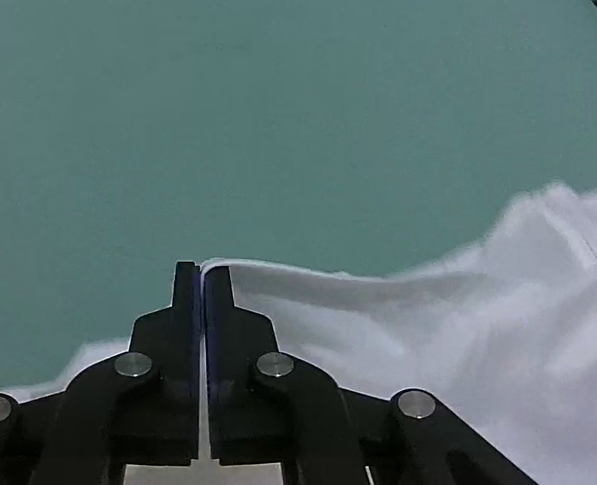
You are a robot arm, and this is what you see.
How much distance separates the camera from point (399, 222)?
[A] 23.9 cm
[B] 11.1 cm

[A] 23.9 cm

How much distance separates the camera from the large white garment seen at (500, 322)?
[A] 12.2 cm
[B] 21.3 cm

[B] 21.3 cm

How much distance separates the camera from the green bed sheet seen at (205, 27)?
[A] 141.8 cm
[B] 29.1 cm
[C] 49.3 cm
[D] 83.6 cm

[B] 29.1 cm

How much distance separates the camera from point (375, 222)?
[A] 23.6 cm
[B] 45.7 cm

[A] 23.6 cm

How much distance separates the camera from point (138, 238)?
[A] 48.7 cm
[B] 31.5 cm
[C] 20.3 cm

[C] 20.3 cm

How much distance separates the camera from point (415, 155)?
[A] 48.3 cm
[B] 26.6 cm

[B] 26.6 cm

